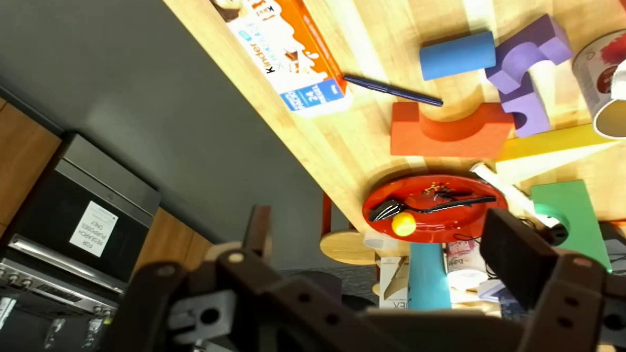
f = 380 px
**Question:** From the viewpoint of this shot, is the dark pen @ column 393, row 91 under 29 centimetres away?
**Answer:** no

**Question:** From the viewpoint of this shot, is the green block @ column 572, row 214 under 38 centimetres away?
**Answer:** no

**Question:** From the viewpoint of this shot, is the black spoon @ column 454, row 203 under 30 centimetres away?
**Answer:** no

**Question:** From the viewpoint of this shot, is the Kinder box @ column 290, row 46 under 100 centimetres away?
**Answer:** yes

